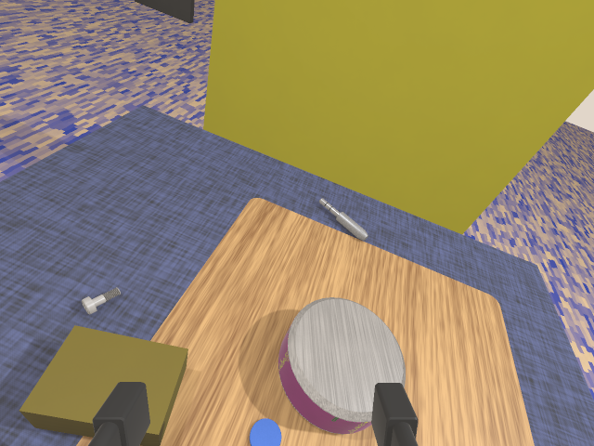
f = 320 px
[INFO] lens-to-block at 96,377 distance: 17cm
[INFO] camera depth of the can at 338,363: 21cm
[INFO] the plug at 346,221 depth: 36cm
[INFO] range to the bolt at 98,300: 22cm
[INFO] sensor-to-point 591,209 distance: 220cm
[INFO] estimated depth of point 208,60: 218cm
